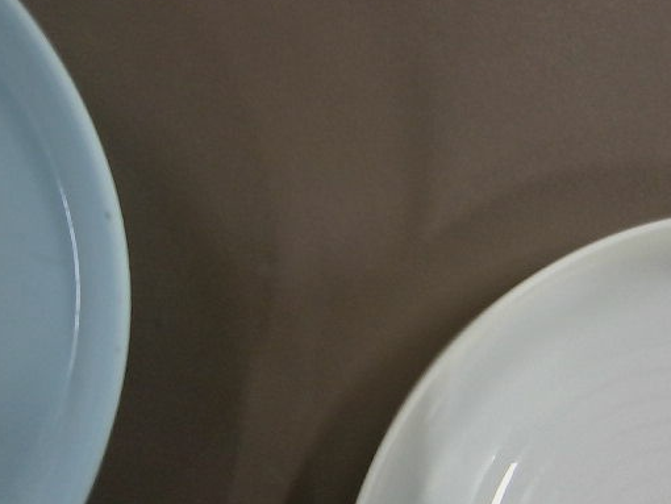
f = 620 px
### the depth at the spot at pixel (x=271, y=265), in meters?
Looks like 0.144 m.

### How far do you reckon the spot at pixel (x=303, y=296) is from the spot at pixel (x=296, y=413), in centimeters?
Roughly 2.8 cm in a straight line.

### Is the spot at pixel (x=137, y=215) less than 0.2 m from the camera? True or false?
true

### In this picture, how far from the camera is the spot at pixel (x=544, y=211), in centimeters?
It's roughly 15.4 cm from the lens.

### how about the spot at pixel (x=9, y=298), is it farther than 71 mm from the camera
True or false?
true

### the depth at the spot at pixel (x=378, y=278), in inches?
I'd estimate 5.8 in.

